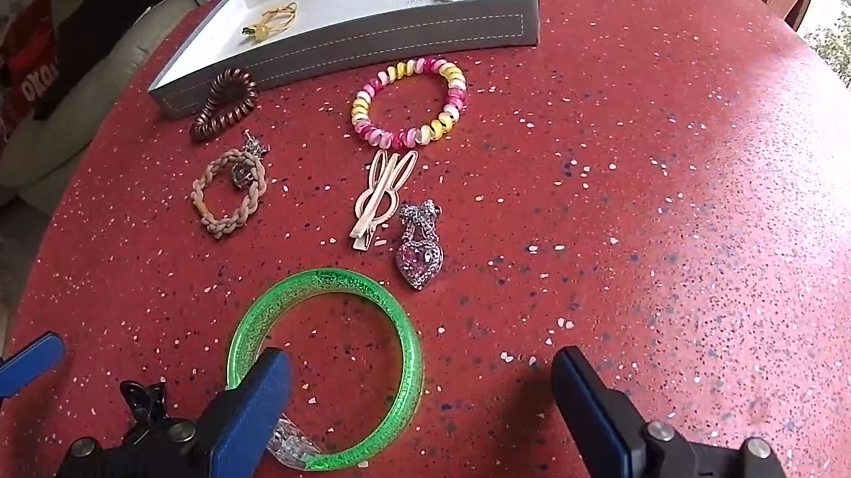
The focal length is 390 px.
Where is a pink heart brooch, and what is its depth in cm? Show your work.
Pixel: (420, 249)
Opposite edges: (419, 203), (419, 290)
Apparent span = 290 - 203 = 87 px
Real span: about 3.3 cm
Distance from the camera = focal length * real span / apparent span = 390 * 3.3 / 87 = 14.8 cm
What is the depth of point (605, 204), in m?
0.150
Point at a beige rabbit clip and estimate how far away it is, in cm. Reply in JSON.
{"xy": [380, 199], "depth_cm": 16.8}
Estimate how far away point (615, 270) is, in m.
0.135
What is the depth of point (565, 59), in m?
0.202
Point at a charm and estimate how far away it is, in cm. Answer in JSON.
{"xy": [229, 193], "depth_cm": 19.8}
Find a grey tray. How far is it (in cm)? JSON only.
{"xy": [367, 41], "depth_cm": 21.4}
